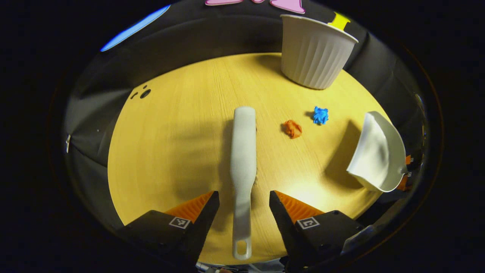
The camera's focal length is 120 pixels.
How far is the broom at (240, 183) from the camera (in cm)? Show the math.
Real size ≈ 2.6 cm
Opposite edges: (232, 183), (254, 183)
Apparent size = 254 - 232 = 22 px
Depth = focal length × real size / apparent size = 120 × 2.6 / 22 = 14.2 cm
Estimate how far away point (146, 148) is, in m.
0.230
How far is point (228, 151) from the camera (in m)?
0.221
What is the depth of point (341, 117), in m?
0.244
